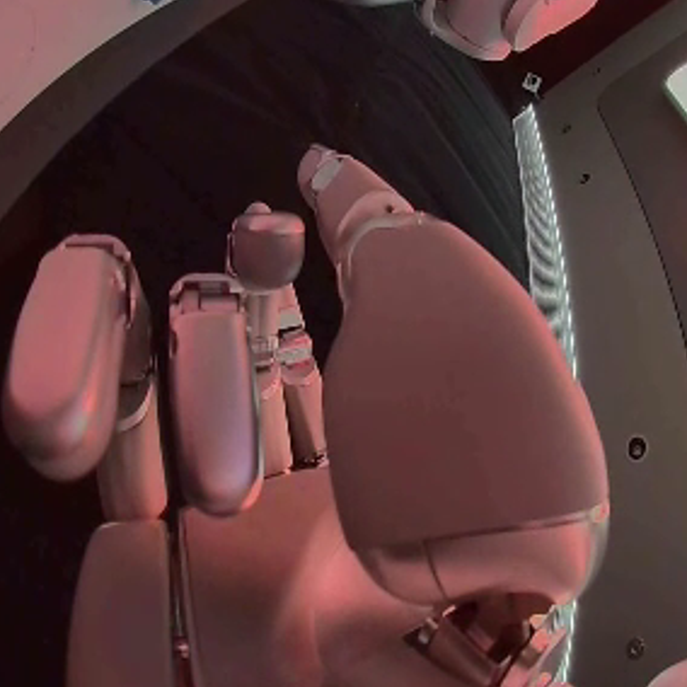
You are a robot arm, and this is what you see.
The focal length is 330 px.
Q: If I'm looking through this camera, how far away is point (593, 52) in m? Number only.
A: 1.76
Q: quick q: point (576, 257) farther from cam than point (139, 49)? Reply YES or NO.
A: YES
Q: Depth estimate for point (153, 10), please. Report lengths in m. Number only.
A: 0.21
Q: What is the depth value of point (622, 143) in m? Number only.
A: 1.39
